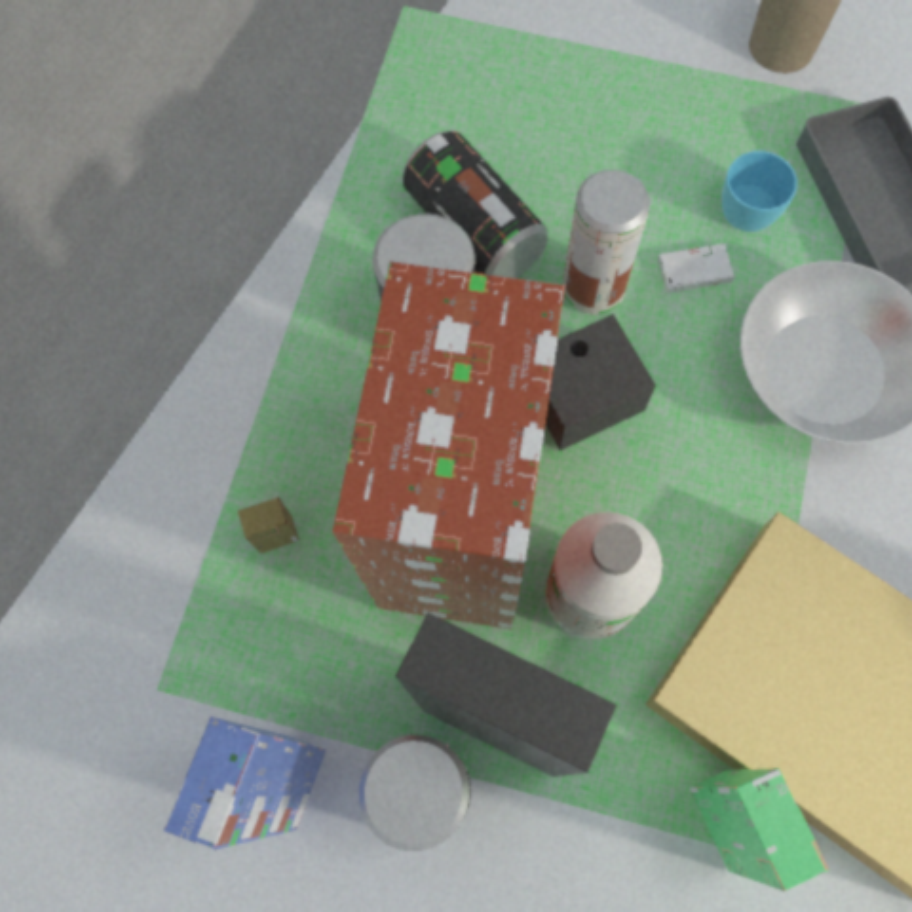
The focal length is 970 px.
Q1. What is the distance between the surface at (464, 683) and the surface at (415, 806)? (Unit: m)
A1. Approximately 0.143 meters

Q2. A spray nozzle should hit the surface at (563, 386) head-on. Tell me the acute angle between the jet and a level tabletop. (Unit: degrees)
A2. Approximately 90°

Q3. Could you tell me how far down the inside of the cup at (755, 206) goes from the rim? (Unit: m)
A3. Approximately 0.039 meters

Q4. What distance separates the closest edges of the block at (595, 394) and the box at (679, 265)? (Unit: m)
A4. Approximately 0.070 meters

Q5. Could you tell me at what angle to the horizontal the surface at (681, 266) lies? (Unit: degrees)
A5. Approximately 0°

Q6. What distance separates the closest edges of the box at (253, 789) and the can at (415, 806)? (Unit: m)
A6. Approximately 0.044 meters

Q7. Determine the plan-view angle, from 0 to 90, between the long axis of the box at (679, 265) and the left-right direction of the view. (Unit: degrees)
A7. Approximately 10°

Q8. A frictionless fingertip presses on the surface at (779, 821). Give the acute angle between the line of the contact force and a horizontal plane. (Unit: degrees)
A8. Approximately 90°

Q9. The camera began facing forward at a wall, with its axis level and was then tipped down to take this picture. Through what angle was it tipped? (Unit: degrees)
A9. Approximately 71°

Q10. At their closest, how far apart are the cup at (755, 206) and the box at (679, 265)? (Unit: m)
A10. Approximately 0.021 meters

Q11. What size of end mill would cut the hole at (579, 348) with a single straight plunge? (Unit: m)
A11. Approximately 0.015 meters

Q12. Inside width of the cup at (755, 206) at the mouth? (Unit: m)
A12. Approximately 0.055 meters

